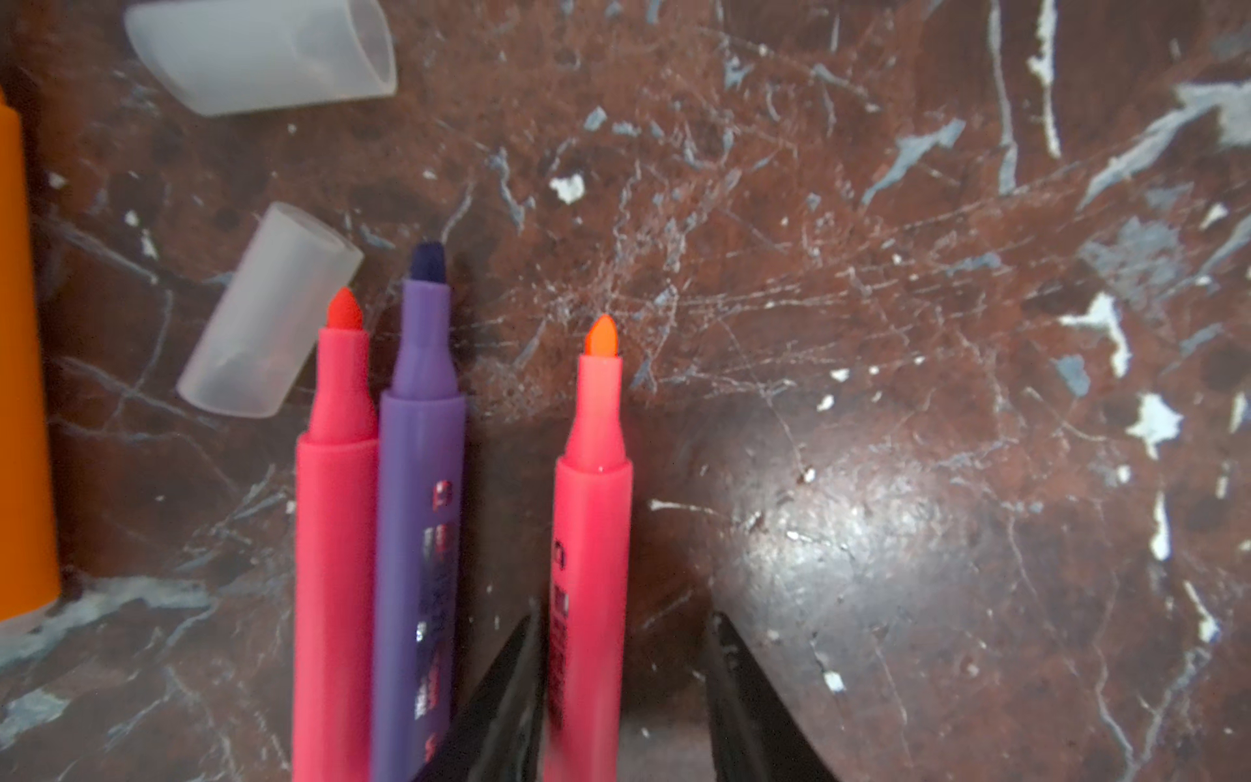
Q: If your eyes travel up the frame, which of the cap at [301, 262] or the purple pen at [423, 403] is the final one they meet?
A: the cap
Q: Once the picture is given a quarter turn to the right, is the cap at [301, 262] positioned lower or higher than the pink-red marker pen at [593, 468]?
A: higher
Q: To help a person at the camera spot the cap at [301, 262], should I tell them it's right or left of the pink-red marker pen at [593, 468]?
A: left
